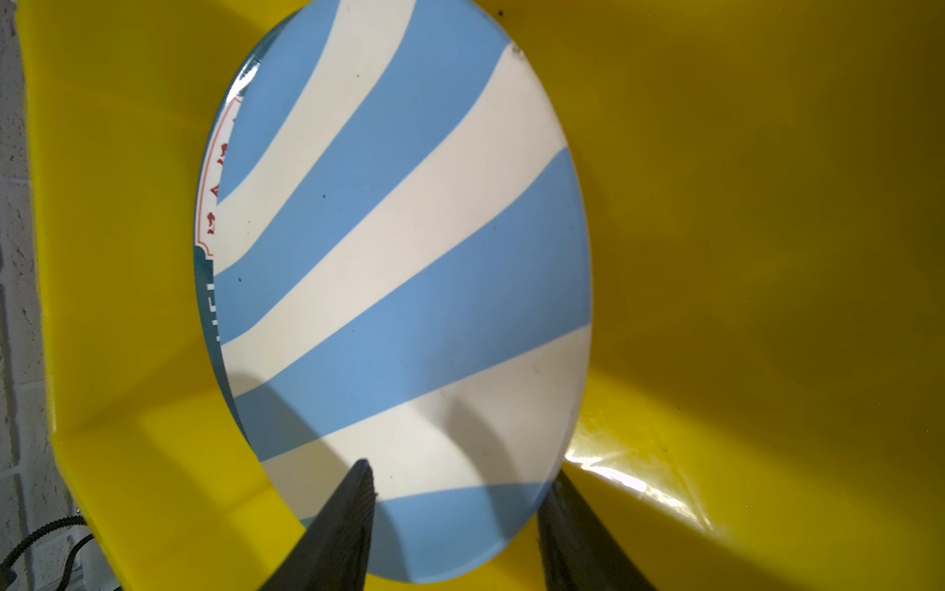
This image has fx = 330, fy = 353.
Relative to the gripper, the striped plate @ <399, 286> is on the left.
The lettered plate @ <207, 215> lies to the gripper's left.
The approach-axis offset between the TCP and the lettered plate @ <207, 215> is five inches.
